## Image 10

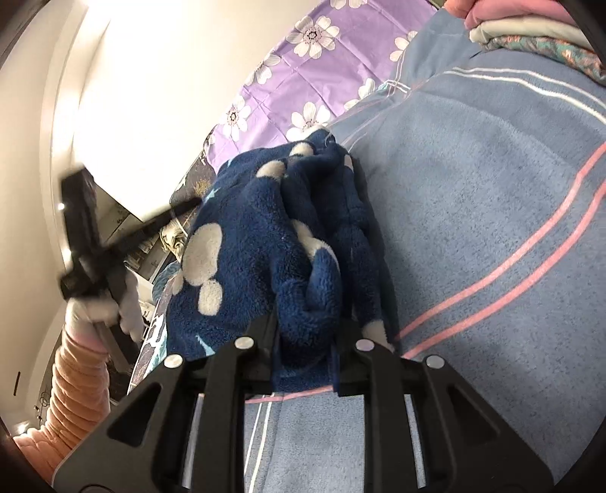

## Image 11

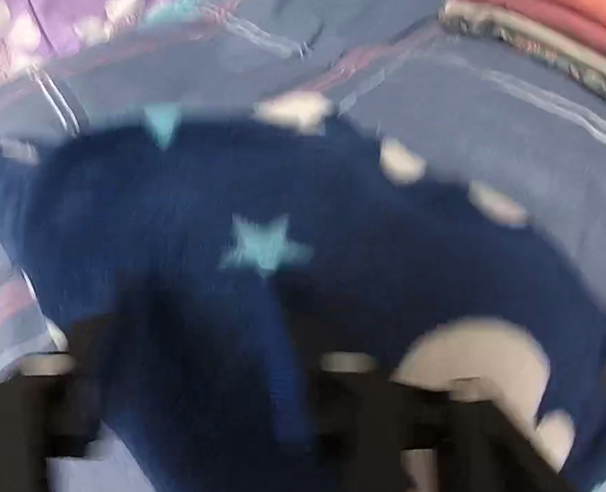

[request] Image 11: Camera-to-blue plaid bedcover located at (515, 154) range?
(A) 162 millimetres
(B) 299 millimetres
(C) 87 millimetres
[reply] (B)
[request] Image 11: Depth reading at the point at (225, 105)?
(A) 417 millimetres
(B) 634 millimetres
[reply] (A)
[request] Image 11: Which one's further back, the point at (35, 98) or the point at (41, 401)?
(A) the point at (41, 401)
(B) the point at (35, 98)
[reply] (B)
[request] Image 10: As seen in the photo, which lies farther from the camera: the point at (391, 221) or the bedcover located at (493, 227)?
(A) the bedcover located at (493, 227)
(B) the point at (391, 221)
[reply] (B)
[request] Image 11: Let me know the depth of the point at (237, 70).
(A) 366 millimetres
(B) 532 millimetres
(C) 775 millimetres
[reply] (B)
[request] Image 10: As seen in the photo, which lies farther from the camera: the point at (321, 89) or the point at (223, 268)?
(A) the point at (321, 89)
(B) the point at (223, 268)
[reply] (A)
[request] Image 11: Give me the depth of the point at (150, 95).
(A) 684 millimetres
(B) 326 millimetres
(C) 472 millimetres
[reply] (C)
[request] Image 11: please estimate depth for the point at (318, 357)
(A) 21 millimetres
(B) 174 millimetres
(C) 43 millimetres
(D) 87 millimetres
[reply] (D)
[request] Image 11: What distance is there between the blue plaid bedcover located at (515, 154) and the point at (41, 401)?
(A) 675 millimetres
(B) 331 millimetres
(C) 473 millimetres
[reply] (B)
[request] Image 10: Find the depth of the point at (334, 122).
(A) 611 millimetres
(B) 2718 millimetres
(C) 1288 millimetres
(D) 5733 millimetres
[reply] (A)
